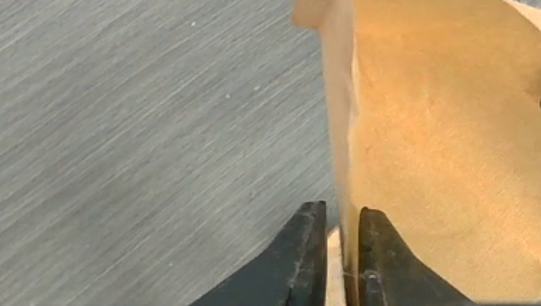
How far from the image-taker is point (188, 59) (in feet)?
1.453

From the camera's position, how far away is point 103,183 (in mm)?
424

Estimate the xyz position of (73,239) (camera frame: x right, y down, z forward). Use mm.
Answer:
(-127, 56, 417)

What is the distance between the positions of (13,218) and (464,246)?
0.326m

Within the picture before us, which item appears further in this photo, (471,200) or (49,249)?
(49,249)

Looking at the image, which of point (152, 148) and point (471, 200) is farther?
point (152, 148)

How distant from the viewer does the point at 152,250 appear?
42.3 cm

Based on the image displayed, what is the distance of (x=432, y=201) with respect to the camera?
17.2cm

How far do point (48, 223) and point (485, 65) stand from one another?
340 mm

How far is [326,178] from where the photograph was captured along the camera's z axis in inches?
17.48

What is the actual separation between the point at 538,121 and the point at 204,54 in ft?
1.039

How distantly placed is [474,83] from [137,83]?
0.319 meters

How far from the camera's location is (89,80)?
0.432 metres

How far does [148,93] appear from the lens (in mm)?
436

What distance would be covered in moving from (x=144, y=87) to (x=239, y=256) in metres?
0.135

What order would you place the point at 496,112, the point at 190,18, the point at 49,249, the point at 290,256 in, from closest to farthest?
the point at 290,256 < the point at 496,112 < the point at 49,249 < the point at 190,18

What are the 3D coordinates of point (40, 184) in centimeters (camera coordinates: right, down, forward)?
(-14.8, 2.1, 41.9)

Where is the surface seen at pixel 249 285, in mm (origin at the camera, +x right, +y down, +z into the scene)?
(-3, 20, 94)

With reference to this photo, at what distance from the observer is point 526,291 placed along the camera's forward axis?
0.176 m

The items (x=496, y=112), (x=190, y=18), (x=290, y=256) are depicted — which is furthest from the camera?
(x=190, y=18)

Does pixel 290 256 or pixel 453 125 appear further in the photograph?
pixel 453 125

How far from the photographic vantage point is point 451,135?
6.43 inches

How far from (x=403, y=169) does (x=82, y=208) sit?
30.0 centimetres
